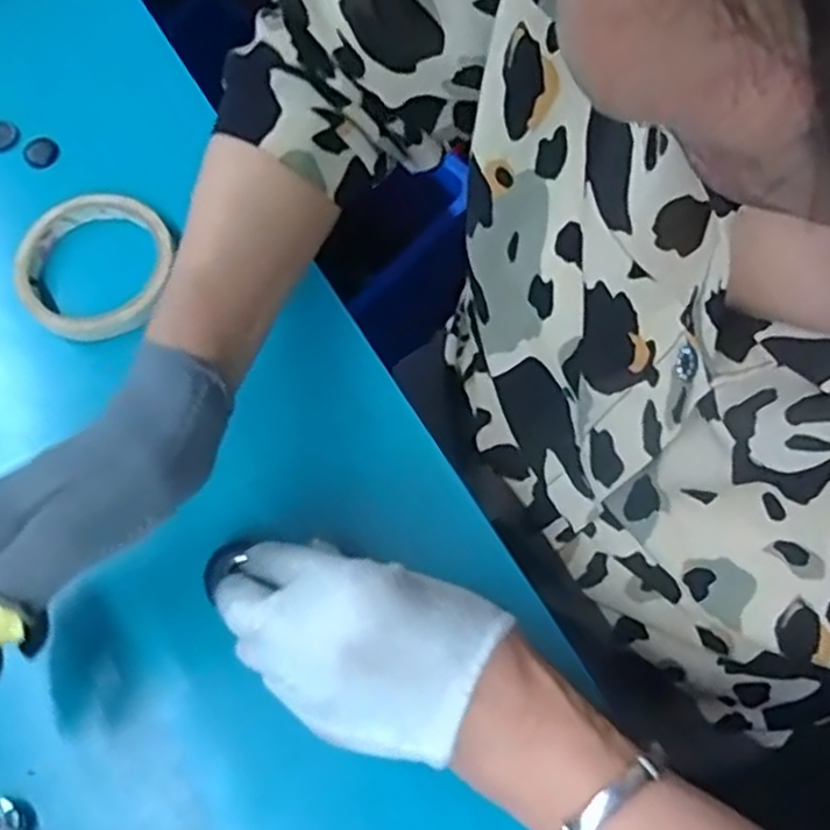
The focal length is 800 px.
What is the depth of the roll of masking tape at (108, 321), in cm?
47.0
